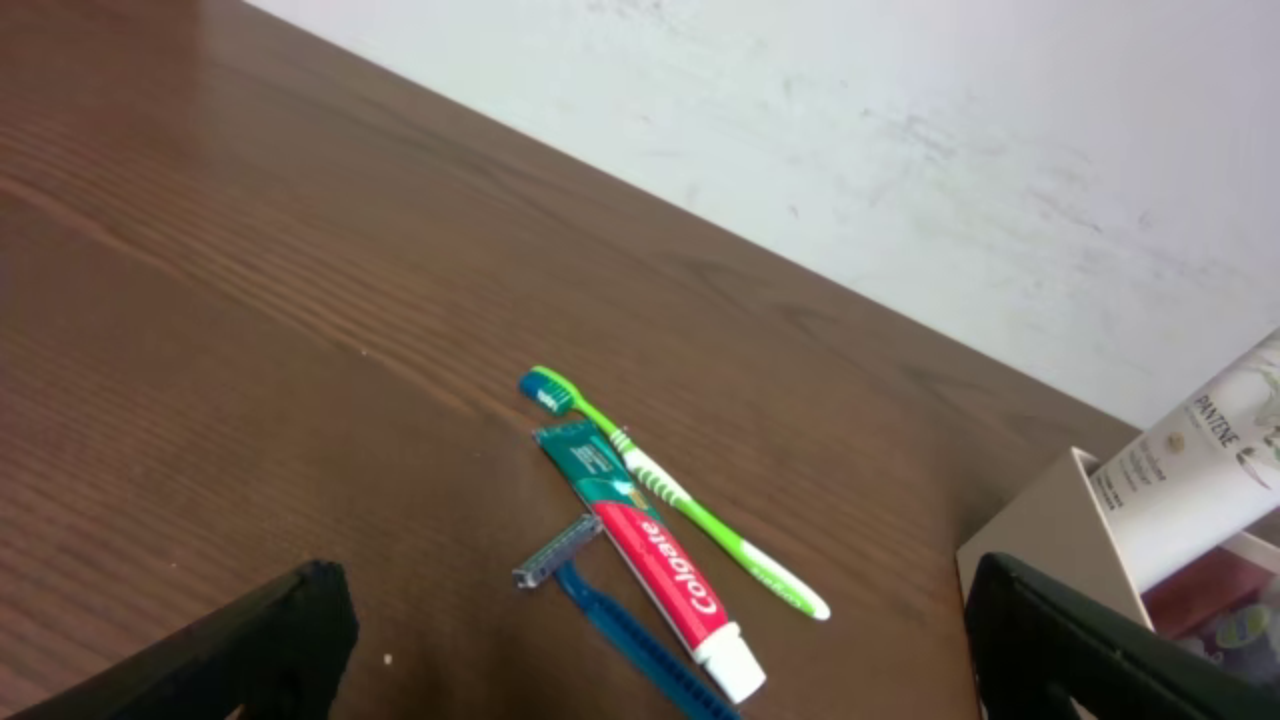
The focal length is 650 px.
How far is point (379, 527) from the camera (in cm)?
25.1
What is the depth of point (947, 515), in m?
0.393
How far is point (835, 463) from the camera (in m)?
0.391
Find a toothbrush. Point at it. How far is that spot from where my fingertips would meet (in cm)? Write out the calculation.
Where the fingertips would meet: pixel (639, 592), depth ≈ 9.5 cm
Toothbrush: pixel (545, 387), depth ≈ 33.2 cm
Forward = object depth - fingertip depth = 33.2 - 9.5 = 23.7 cm
Right of the fingertips ≈ -5.0 cm
Down from the fingertips ≈ -2.1 cm
Distance = √(forward² + right² + down²) = √(23.7² + (-5.0)² + (-2.1)²) = 24.3 cm
